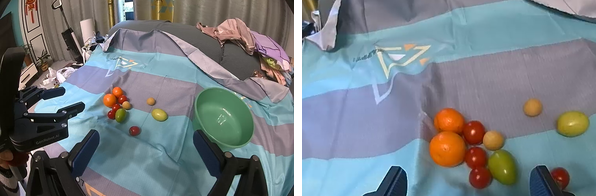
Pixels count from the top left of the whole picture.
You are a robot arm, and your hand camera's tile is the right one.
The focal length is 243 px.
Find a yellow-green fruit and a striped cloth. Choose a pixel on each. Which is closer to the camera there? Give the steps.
Yellow-green fruit: pixel (572, 122), depth ≈ 29.3 cm
Striped cloth: pixel (510, 57), depth ≈ 41.0 cm
Depths: 29.3 < 41.0
Closer: yellow-green fruit
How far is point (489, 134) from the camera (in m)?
0.307
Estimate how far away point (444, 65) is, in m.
0.418
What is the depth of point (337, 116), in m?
0.396
